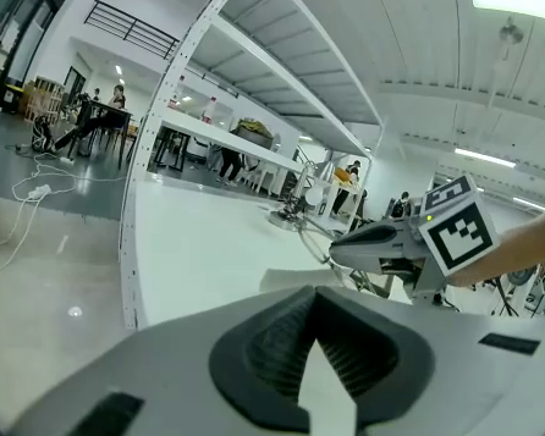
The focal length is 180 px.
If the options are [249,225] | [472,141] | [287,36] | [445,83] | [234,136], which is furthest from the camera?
[472,141]

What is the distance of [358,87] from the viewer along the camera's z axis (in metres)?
1.133

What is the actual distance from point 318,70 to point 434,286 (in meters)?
1.615

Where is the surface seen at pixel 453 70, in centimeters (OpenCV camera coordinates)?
(204.9, -171.9, 105.9)

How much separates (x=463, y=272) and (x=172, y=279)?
0.357 meters

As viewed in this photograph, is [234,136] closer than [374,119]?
Yes

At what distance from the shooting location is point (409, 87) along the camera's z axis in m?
1.736

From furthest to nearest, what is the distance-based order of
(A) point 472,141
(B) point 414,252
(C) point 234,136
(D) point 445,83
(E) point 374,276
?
(A) point 472,141
(D) point 445,83
(C) point 234,136
(E) point 374,276
(B) point 414,252

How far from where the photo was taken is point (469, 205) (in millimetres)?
100

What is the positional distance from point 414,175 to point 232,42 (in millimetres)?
4833

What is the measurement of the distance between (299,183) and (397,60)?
248.5cm

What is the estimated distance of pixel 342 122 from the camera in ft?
6.717

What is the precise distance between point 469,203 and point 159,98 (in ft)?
2.691

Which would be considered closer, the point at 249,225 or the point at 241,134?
the point at 249,225

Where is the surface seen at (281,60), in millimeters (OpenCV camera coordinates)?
(12, -1289, 1209)

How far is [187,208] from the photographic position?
542 mm

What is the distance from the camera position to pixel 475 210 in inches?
3.84

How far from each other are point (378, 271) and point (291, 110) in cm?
142.4

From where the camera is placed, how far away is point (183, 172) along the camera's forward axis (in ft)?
10.927

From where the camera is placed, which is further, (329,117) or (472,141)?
(472,141)

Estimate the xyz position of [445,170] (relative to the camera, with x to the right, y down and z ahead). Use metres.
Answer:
(4.420, -1.131, 3.343)

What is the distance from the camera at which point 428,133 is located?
274.7 centimetres

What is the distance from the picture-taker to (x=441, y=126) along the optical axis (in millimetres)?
2233
